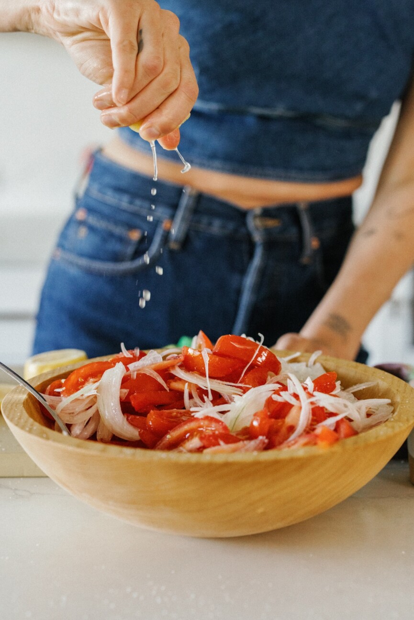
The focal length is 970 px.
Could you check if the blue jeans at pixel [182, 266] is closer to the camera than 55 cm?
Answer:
No.
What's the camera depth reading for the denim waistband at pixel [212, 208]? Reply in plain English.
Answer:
Roughly 100.1 cm.
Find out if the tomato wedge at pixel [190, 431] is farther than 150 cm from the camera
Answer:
No.
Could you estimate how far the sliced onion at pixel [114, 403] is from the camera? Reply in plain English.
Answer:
Close to 69.9 cm.
